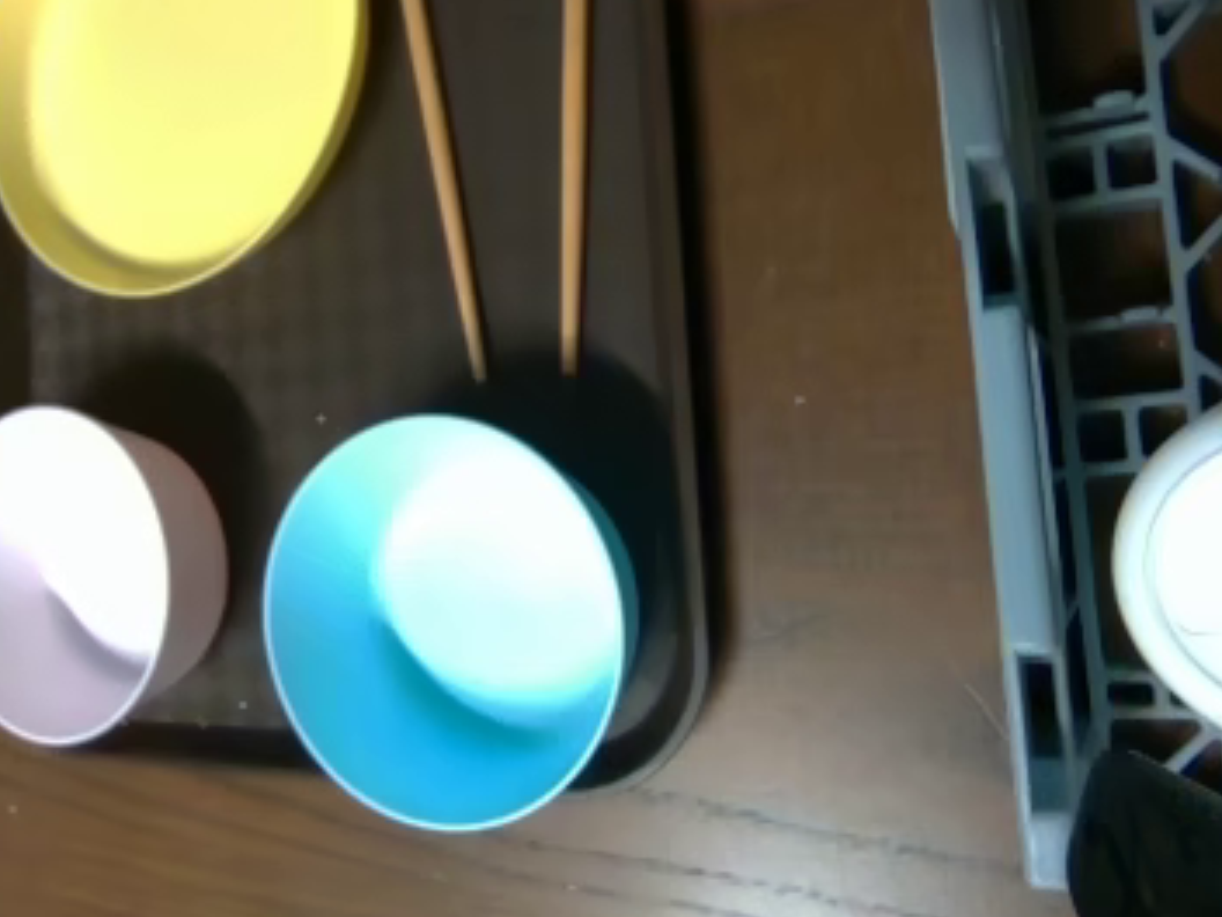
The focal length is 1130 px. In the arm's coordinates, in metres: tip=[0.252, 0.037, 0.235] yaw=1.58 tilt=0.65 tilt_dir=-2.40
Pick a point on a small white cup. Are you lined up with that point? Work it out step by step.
Small white cup: at (74, 536)
Spot straight below the gripper: (896, 598)
Gap right in the picture: about -0.305 m
Gap up in the picture: about 0.011 m
Picture right, in the arm's axes = (cos(yaw), sin(yaw)) = (cos(1.58), sin(1.58)) = (-0.009, 1.000)
Picture up, in the arm's axes = (-sin(yaw), cos(yaw)) = (-1.000, -0.009)
Move = gap right * picture right + gap up * picture up = -0.305 * (-0.009, 1.000) + 0.011 * (-1.000, -0.009) = (-0.008, -0.305) m
New position = tip + move = (0.252, 0.037) + (-0.008, -0.305) = (0.244, -0.268) m
Length of the move = sqrt((-0.008)^2 + (-0.305)^2) = 0.305 m
Lined up (within 0.02 m)? 0.305 >= 0.02, so no
